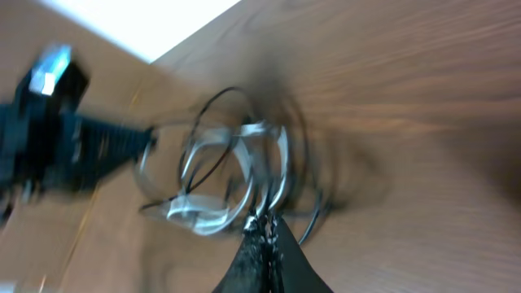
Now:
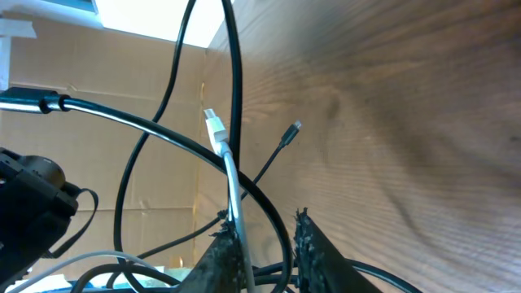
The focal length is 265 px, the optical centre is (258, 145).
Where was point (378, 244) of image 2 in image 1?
hidden
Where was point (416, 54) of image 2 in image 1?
[332, 128]
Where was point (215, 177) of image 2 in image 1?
[121, 193]
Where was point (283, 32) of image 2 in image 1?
[234, 77]
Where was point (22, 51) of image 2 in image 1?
out of view
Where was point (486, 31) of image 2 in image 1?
[375, 126]
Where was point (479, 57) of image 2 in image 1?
[369, 142]
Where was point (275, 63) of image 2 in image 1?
[220, 100]
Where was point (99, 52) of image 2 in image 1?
[22, 24]
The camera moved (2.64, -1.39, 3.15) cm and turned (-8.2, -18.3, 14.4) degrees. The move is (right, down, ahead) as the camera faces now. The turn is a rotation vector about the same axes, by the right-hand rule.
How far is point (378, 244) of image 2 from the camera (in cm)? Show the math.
Same point in image 1: hidden, so can't triangulate
Depth: about 22.0 cm
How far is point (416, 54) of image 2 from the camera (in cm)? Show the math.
Same point in image 1: (332, 128)
Lens distortion: small
Without the rotation = (332, 128) rotated by (8.2, 18.3, -14.4) degrees = (425, 50)
Parallax in x = 425 - 416 = 9 px, too small to triangulate
Depth: about 20.0 cm
